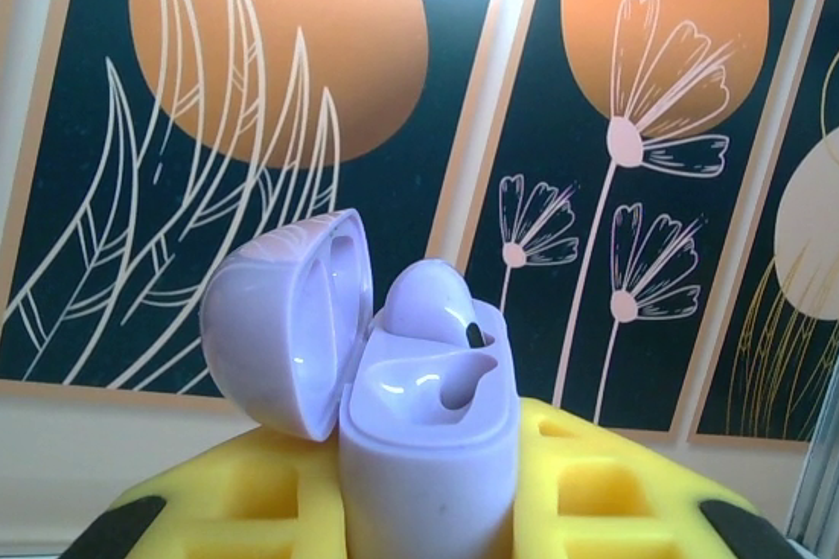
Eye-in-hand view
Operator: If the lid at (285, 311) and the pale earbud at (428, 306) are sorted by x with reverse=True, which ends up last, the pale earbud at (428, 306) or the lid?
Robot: The lid.
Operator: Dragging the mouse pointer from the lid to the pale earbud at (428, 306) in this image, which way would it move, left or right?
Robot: Right.
